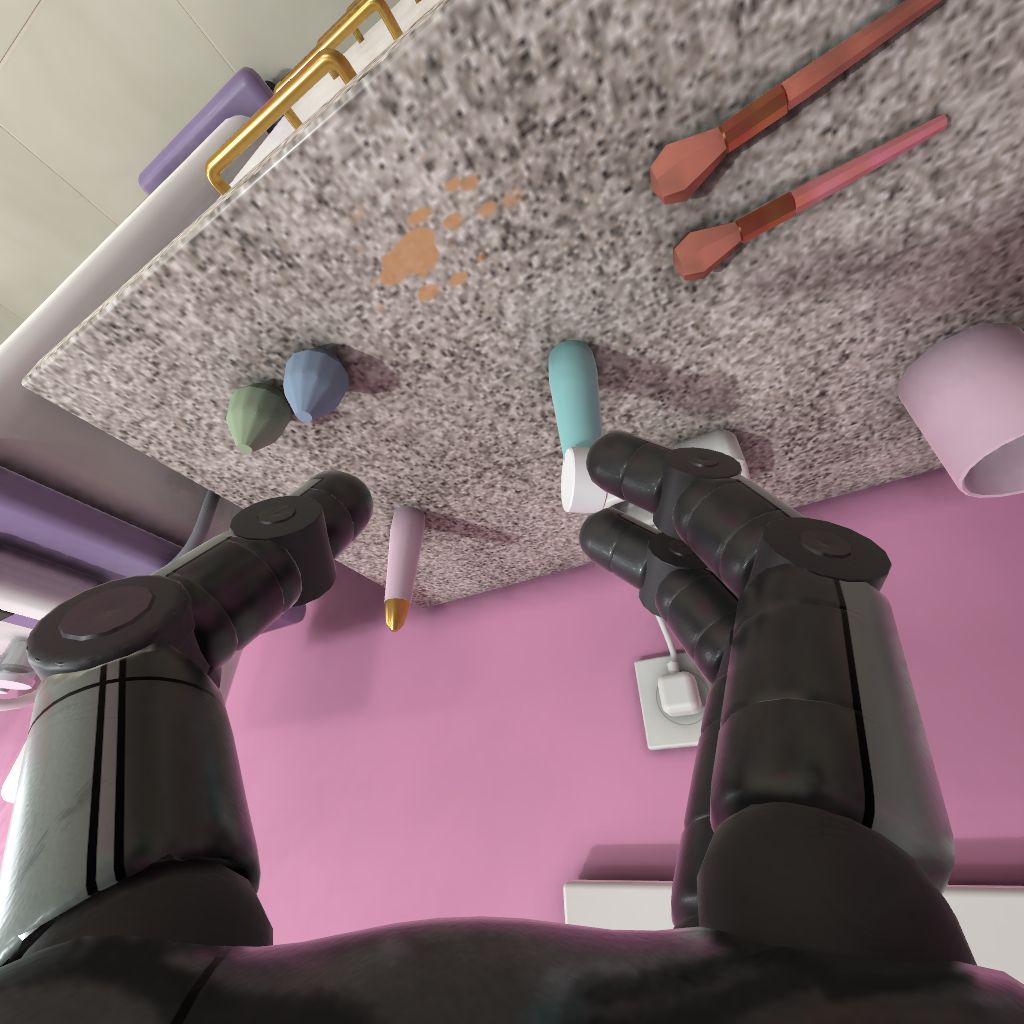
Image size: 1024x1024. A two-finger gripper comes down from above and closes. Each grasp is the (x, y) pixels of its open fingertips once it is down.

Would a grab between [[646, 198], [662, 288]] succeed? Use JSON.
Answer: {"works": false, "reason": "slips"}

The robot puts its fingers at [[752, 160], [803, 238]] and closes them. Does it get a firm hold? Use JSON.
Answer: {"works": true}

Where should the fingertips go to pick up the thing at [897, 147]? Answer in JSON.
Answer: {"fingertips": [[791, 226], [792, 160]]}

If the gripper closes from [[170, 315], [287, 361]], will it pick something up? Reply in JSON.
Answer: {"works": false, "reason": "finger_hits_object"}

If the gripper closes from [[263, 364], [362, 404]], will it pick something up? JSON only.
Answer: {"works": true}

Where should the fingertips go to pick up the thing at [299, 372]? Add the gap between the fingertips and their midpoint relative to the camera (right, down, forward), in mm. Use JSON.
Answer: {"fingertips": [[258, 354], [367, 406]], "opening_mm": 74, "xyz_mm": [-133, -88, 322]}

